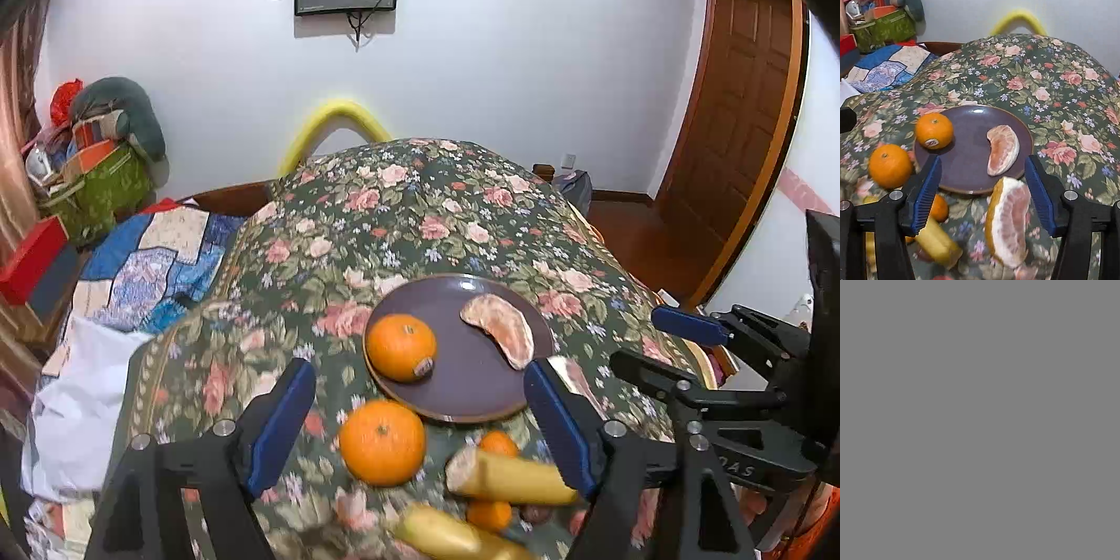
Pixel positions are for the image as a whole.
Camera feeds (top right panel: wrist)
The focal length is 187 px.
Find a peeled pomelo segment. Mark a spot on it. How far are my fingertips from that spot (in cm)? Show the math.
Where the fingertips would meet: pixel (983, 165), depth ≈ 12.9 cm
Peeled pomelo segment: pixel (1002, 149), depth ≈ 27.5 cm
Ahead = object depth - fingertip depth = 27.5 - 12.9 = 14.6 cm
Right of the fingertips ≈ 3.0 cm
Down from the fingertips ≈ 1.6 cm
Distance = √(ahead² + right² + down²) = √(14.6² + 3.0² + 1.6²) = 15.0 cm
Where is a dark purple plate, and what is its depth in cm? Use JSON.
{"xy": [969, 179], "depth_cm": 25.2}
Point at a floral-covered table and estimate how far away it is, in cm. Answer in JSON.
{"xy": [1047, 95], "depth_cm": 43.0}
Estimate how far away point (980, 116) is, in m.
0.36
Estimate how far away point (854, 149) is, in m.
0.28
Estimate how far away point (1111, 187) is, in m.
0.23
